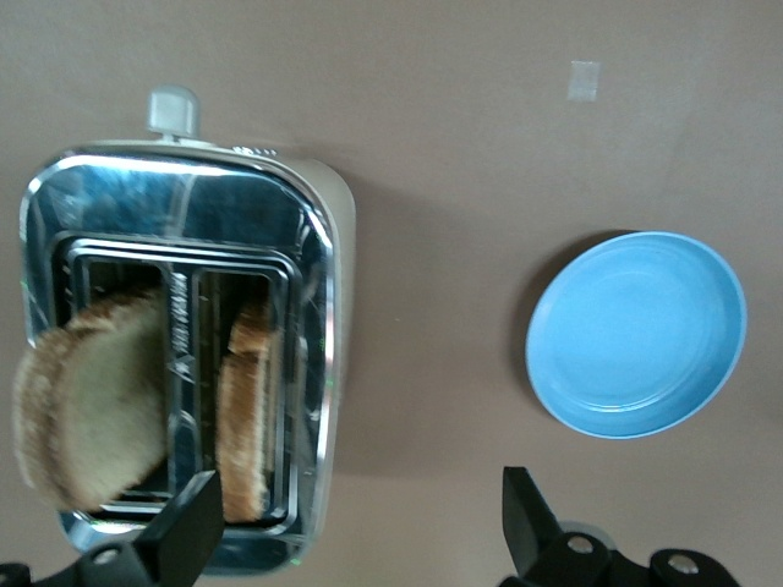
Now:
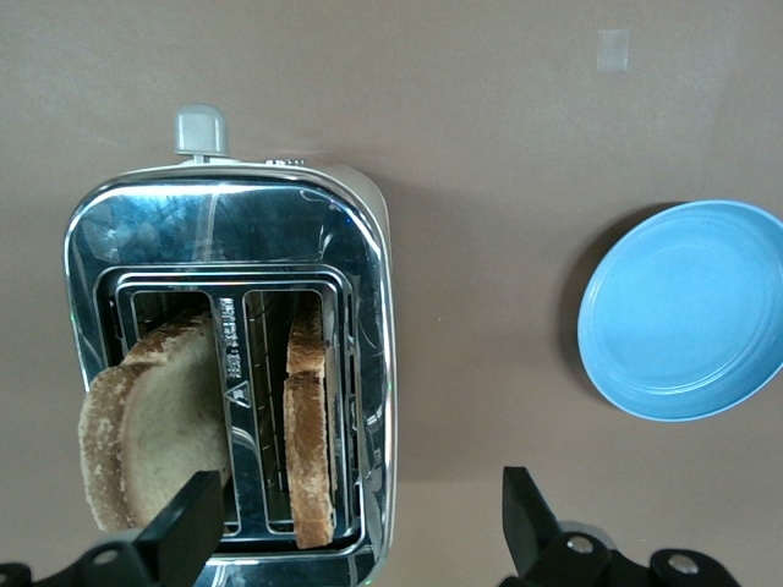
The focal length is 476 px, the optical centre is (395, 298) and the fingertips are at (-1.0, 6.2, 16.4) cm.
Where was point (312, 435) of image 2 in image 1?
[245, 411]
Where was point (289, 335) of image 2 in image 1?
[236, 315]
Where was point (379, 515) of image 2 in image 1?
[311, 500]
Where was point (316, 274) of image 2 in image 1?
[268, 260]
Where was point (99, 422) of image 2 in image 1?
[37, 379]
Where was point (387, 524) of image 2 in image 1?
[319, 509]
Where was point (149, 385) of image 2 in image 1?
[93, 350]
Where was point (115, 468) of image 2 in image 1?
[49, 427]
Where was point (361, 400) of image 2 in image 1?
[304, 386]
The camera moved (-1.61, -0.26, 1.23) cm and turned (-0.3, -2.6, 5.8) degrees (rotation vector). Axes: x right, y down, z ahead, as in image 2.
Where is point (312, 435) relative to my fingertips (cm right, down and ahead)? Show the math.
In image 1: (245, 411)
Lens distortion: small
Corrected for the turn = (245, 411) rotated by (0.3, 2.6, -5.8) degrees = (280, 420)
Disparity in x = 280 - 312 = -32 px
Pixels from centre = 280 - 395 = -115 px
Depth = (focal length * move right - pixels from centre * move ahead) / disparity = (476 * (-1.61) - (-115) * 1.23) / (-32) = (-766.36 - (-141.45)) / (-32) = -624.91 / (-32) = 19.5 cm
Right of the camera = (x - centre x) * depth / focal length = (312 - 395) * 19.5 / 476 = -3.4 cm
Down from the camera = (y - centre y) * depth / focal length = (435 - 298) * 19.5 / 476 = 5.6 cm
Offset = (right, down, depth) - fingertips = (-3.4, 5.6, 19.5) - (-1.0, 6.2, 16.4) = (-2.4, -0.6, 3.1) cm
Would the fingertips close on that exact spot? no
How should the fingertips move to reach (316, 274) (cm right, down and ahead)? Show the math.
In image 1: (268, 260)
Lens distortion: small
Corrected for the turn = (268, 260) rotated by (0.3, 2.6, -5.8) degrees = (288, 270)
Disparity in x = 288 - 316 = -28 px
Pixels from centre = 288 - 395 = -107 px
Depth = (focal length * move right - pixels from centre * move ahead) / disparity = (476 * (-1.61) - (-107) * 1.23) / (-28) = (-766.36 - (-131.61)) / (-28) = -634.75 / (-28) = 22.7 cm
Right of the camera = (x - centre x) * depth / focal length = (316 - 395) * 22.7 / 476 = -3.8 cm
Down from the camera = (y - centre y) * depth / focal length = (274 - 298) * 22.7 / 476 = -1.1 cm
Offset = (right, down, depth) - fingertips = (-3.8, -1.1, 22.7) - (-1.0, 6.2, 16.4) = (-2.8, -7.3, 6.3) cm
Would the fingertips close on that exact spot? no
